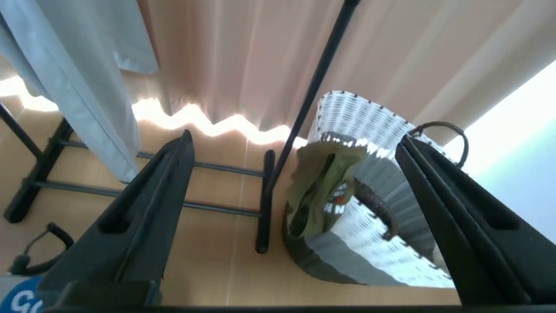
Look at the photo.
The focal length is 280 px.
i need the depth for the spot at (21, 137)
No need to be exact. Answer in a sentence. The camera is separated from the spot at (21, 137) by 77 cm.
Quick one: depth of the spot at (258, 119)? No need to be exact. Answer in a sentence. The spot at (258, 119) sits 111 cm from the camera.
How far is the spot at (175, 67) from me, looking through this camera? No need to be exact. Answer in a sentence. From the viewpoint of this photo, the spot at (175, 67) is 90 cm away.
What's the distance to the spot at (72, 209) from the camera position? No need to be exact. Answer in a sentence. The camera sees the spot at (72, 209) at a depth of 83 cm.
Can you measure the spot at (21, 137) to the spot at (158, 64)? No need to be exact. Answer in a sentence. Measured point to point, the spot at (21, 137) and the spot at (158, 64) are 43 cm apart.
Can you tell how far the spot at (259, 275) is from the camera? No need to be exact. Answer in a sentence. The scene depth at the spot at (259, 275) is 87 cm.
